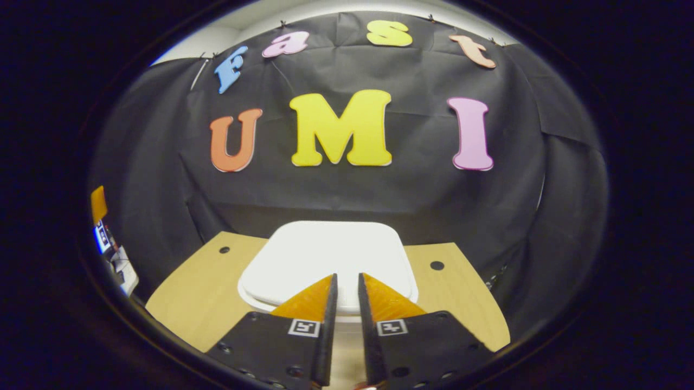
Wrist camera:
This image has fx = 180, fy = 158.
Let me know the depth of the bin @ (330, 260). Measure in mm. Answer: Maybe 199 mm.
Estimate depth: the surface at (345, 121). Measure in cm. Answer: It's roughly 47.7 cm from the lens.
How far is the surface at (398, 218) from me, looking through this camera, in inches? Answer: Somewhere near 23.1 in.
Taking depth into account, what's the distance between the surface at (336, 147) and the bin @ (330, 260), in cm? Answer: It's about 43.2 cm.
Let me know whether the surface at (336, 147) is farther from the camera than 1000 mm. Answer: no
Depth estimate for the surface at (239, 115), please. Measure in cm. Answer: Approximately 51.0 cm.
